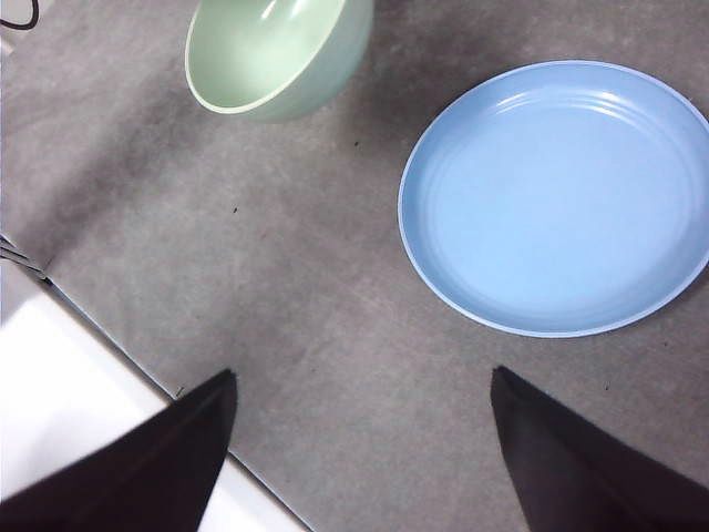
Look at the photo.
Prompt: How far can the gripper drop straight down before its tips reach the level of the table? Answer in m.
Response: 0.215

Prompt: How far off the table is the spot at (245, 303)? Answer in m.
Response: 0.000

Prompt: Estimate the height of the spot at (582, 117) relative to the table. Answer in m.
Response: 0.000

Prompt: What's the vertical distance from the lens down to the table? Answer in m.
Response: 0.334

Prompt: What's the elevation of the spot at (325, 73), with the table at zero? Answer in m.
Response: 0.123

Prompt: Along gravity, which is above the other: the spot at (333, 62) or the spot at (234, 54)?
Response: spot at (333, 62)

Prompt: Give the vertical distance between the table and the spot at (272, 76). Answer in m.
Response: 0.079

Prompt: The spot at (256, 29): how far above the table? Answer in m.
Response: 0.091

